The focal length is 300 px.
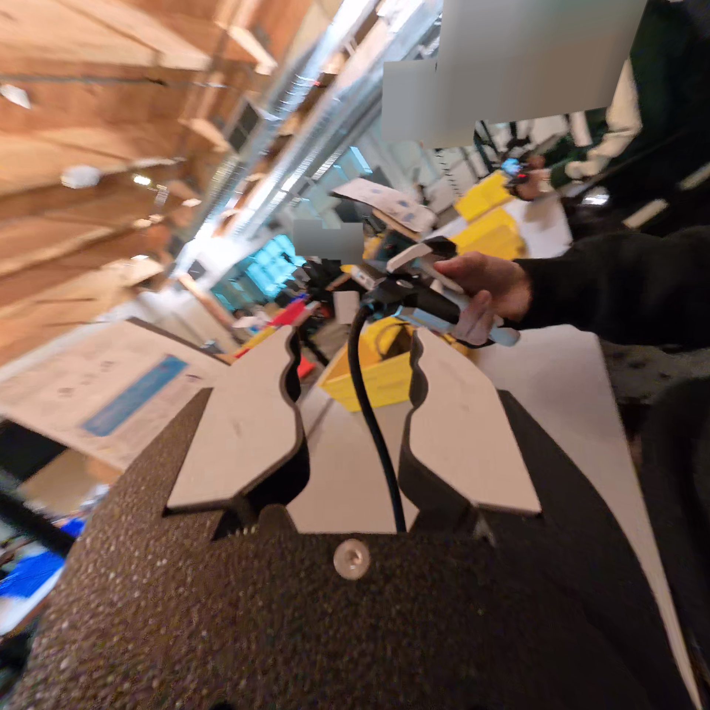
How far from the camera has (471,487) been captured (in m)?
0.06

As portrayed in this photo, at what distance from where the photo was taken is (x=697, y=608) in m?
0.18

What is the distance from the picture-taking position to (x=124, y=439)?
522 mm

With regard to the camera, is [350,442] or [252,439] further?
[350,442]

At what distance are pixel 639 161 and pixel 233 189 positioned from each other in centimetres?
486.6

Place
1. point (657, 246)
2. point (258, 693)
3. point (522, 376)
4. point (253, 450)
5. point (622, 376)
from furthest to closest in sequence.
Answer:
1. point (622, 376)
2. point (522, 376)
3. point (657, 246)
4. point (253, 450)
5. point (258, 693)

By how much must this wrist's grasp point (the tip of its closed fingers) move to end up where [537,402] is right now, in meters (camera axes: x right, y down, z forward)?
(0.234, 0.072, 0.239)

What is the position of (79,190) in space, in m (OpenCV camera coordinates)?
(-3.420, -2.042, 3.700)

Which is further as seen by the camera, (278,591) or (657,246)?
(657,246)

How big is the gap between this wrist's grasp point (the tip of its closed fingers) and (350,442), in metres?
0.49

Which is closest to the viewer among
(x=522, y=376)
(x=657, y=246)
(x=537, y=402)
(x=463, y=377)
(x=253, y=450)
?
(x=253, y=450)

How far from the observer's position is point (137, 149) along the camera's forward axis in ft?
11.02

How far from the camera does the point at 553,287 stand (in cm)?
30.4

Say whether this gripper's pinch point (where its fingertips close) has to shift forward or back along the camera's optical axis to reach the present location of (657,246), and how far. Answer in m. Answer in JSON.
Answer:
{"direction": "forward", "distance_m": 0.143}

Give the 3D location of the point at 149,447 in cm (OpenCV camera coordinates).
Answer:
(-5.0, 2.2, 7.2)

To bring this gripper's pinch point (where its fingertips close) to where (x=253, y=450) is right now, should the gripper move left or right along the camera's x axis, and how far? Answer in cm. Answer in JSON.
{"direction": "left", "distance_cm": 2.4}

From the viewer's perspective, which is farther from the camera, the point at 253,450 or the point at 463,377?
the point at 463,377

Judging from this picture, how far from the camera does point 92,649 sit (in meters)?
0.04

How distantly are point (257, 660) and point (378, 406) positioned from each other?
59.8 cm

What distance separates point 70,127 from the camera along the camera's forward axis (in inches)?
115.46

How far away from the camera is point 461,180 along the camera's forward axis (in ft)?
14.41

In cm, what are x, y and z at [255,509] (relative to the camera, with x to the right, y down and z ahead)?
(-2.1, 3.4, 6.4)

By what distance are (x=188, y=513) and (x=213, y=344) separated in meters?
4.31

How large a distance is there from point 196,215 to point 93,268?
75.07 inches

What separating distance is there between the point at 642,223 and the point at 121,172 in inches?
211.53

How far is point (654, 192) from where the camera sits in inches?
33.35

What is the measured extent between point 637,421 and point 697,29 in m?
1.06
